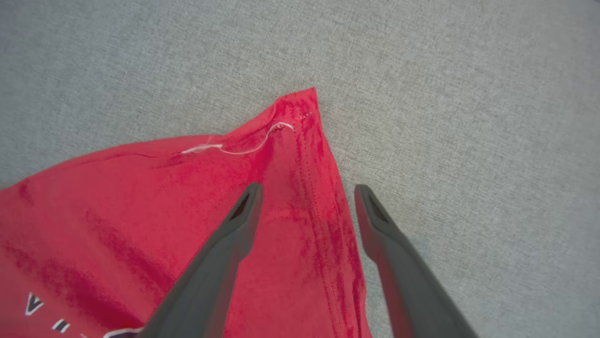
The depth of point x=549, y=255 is 15.0 centimeters.
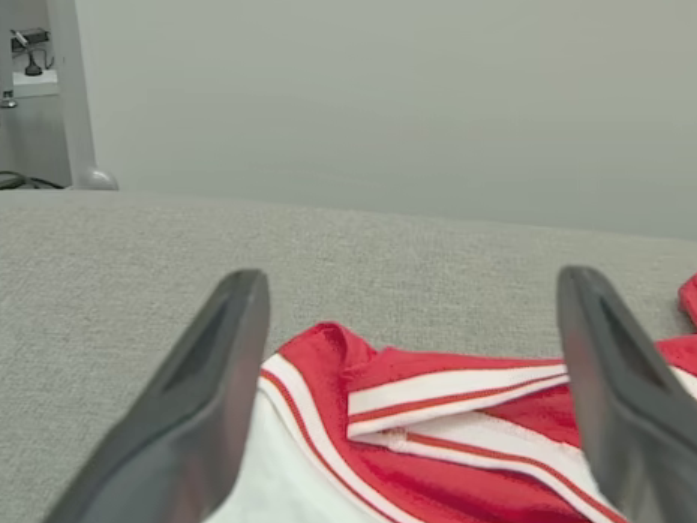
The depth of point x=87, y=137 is 76.0 centimeters.
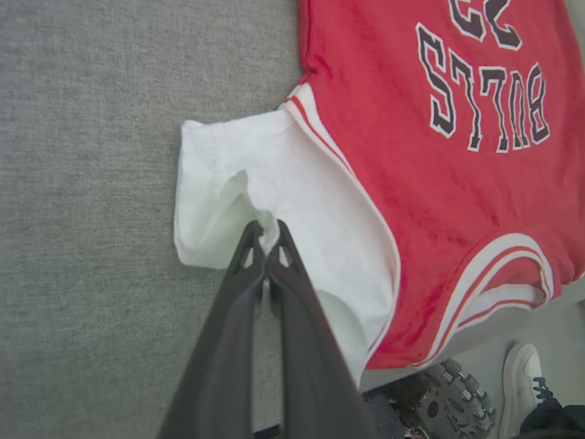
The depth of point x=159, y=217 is 11.7 centimeters.
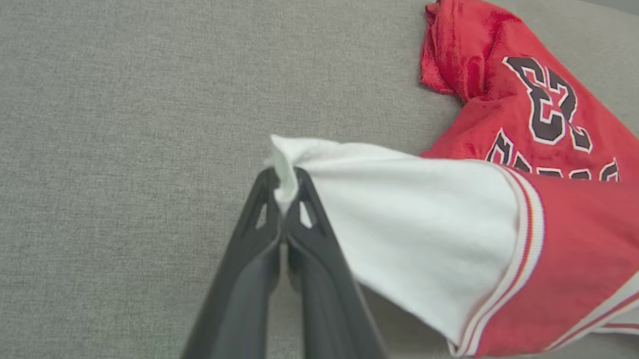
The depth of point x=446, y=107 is 31.6 centimeters.
